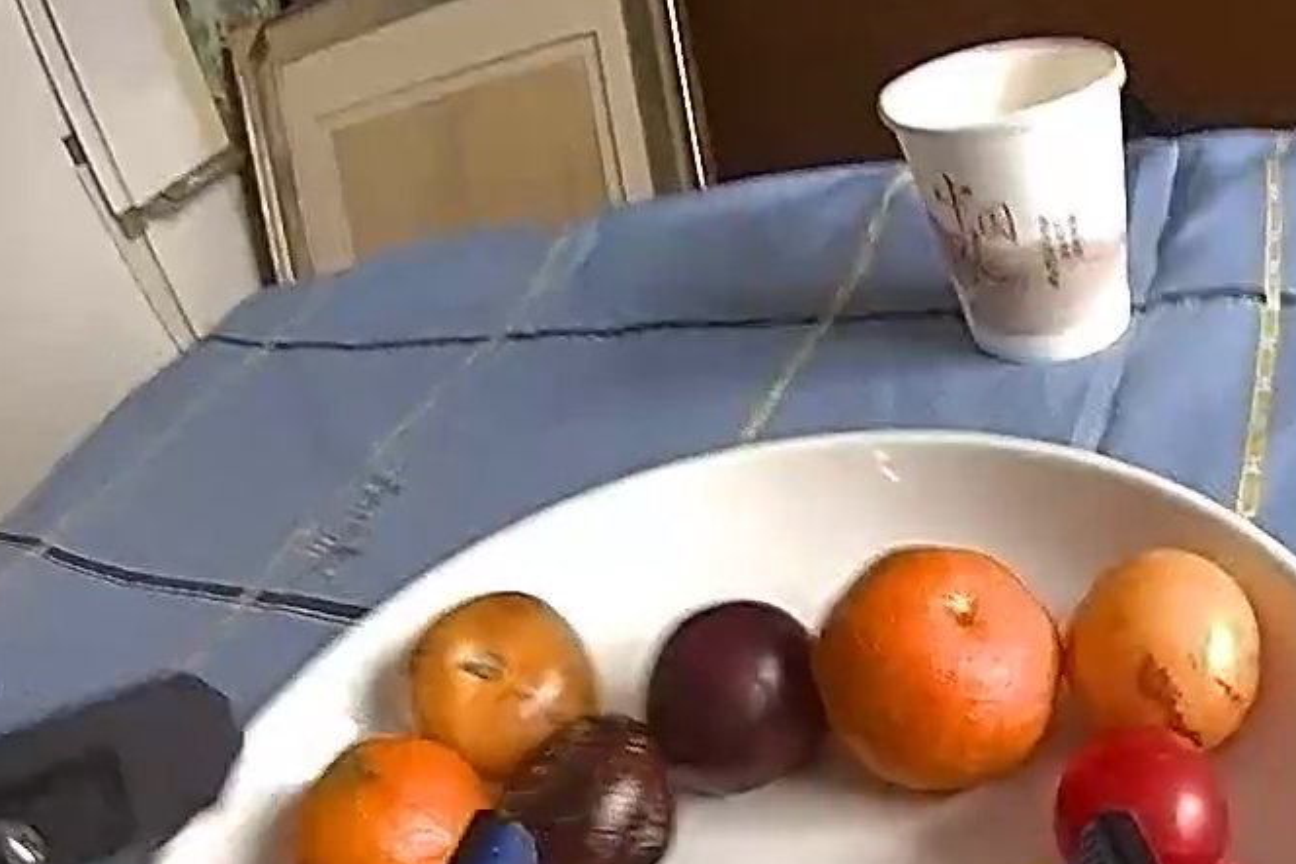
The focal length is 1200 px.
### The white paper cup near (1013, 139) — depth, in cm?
Roughly 31.2 cm

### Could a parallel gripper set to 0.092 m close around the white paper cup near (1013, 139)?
Yes

